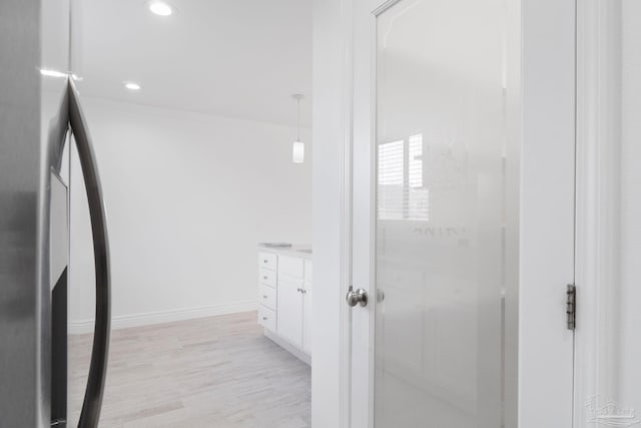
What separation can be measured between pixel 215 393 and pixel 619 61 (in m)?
2.68

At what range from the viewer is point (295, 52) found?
2725mm

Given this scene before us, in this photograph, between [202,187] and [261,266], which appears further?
[202,187]

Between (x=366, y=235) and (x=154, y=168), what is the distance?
3.57m

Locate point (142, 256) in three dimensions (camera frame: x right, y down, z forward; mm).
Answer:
(-2058, 487, 4070)

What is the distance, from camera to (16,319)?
22 centimetres

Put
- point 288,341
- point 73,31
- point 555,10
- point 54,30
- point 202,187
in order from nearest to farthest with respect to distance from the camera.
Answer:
point 54,30 < point 73,31 < point 555,10 < point 288,341 < point 202,187

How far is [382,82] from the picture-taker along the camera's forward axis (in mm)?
1289

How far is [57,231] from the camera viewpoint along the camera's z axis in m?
0.36

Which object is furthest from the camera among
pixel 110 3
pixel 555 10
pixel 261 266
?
pixel 261 266

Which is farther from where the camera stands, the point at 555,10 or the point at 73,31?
the point at 555,10

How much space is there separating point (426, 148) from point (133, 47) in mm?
2515

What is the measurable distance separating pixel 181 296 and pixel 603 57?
14.5 ft

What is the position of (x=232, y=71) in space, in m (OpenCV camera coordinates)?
(-0.76, -1.24, 3.07)

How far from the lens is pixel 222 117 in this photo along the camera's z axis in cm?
457

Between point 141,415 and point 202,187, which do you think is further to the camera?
point 202,187

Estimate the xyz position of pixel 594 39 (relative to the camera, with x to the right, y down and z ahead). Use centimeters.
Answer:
(54, -34, 69)

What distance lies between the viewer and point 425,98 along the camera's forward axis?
1.12m

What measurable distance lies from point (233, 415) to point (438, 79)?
2.17 metres

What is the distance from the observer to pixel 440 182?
1.06 m

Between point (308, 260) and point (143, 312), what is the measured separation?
92.2 inches

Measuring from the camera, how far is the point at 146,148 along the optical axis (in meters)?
4.09

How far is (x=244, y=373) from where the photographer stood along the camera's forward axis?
2766mm
